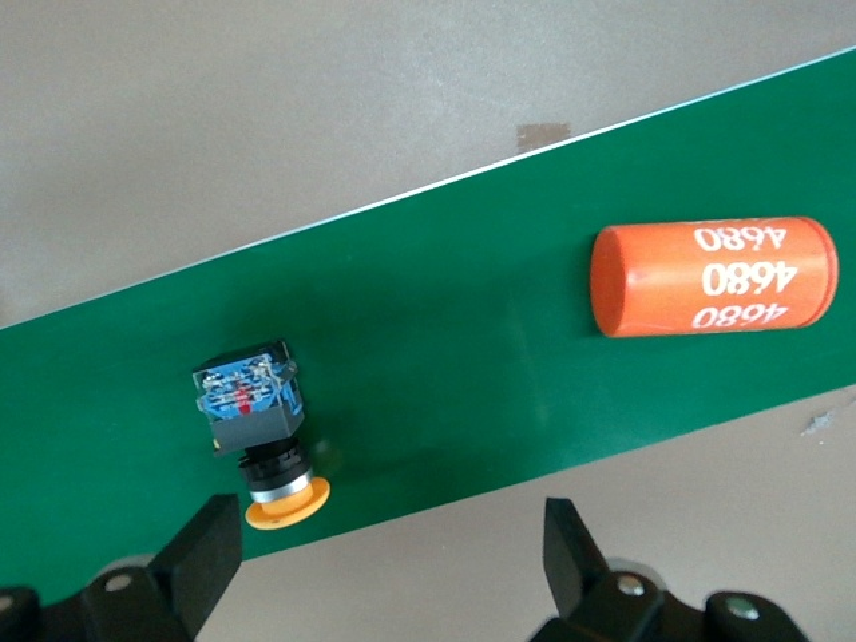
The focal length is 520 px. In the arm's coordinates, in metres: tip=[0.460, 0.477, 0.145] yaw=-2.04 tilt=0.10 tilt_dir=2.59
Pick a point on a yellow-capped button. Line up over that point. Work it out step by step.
Yellow-capped button: pixel (253, 430)
Going straight down, the gripper lands at: (408, 410)
Offset right in the image ≈ -0.064 m
Offset up in the image ≈ 0.004 m
Image right, in the arm's axes = (cos(yaw), sin(yaw)) = (cos(-2.04), sin(-2.04)) = (-0.452, -0.892)
Image up, in the arm's axes = (-sin(yaw), cos(yaw)) = (0.892, -0.452)
Move = offset right · image right + offset up · image up = -0.064 · (-0.452, -0.892) + 0.004 · (0.892, -0.452) = (0.032, 0.055) m
Goal = tip + move = (0.460, 0.477) + (0.032, 0.055) = (0.492, 0.532) m
Distance to move = √(0.032² + 0.055²) = 0.064 m
Lined up before moving (within 0.02 m)? 0.064 ≥ 0.02, so no
